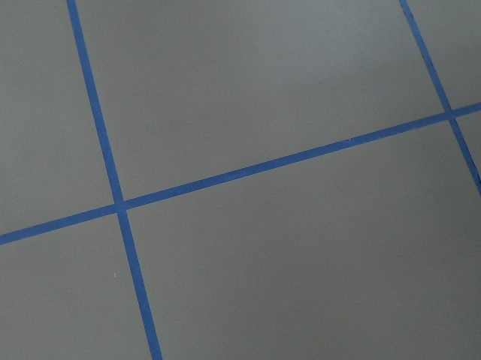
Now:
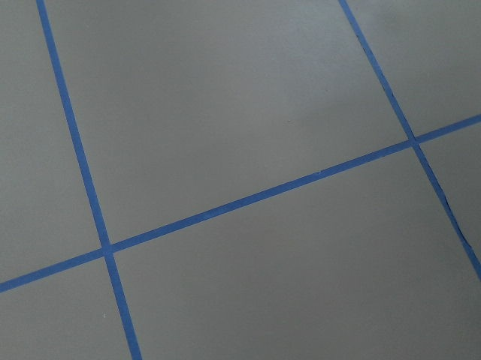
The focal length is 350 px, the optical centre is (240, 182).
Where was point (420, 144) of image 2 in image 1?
[457, 118]
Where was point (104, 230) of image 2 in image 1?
[117, 185]
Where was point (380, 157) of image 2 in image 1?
[414, 128]
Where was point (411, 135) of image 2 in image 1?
[448, 107]
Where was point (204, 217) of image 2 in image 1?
[225, 179]
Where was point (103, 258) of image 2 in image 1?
[115, 214]
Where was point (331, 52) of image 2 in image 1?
[369, 12]
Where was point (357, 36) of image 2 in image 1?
out of view
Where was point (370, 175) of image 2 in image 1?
[403, 146]
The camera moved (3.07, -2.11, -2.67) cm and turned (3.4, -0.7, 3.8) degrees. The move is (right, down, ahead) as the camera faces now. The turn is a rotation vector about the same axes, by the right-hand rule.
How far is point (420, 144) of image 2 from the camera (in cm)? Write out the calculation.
Same point in image 1: (457, 118)
Lens distortion: small
With the camera's turn undone = (457, 118) rotated by (-3.4, 0.7, -3.8) degrees = (457, 125)
Parallax in x = 457 − 420 = 37 px
Pixels from centre = 457 − 240 = 217 px
Depth = (focal length × move right − pixels from centre × move ahead) ÷ parallax = (350 × 3.07 − 217 × (-2.67)) ÷ 37 = (1074.5 − (-579.39)) ÷ 37 = 1653.89 ÷ 37 = 44.7 cm
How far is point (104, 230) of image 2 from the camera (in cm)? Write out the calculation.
Same point in image 1: (117, 185)
Lens distortion: small
With the camera's turn undone = (117, 185) rotated by (-3.4, 0.7, -3.8) degrees = (123, 214)
Parallax in x = 123 − 104 = 19 px
Pixels from centre = 123 − 240 = -117 px
Depth = (focal length × move right − pixels from centre × move ahead) ÷ parallax = (350 × 3.07 − (-117) × (-2.67)) ÷ 19 = (1074.5 − 312.39) ÷ 19 = 762.11 ÷ 19 = 40.1 cm
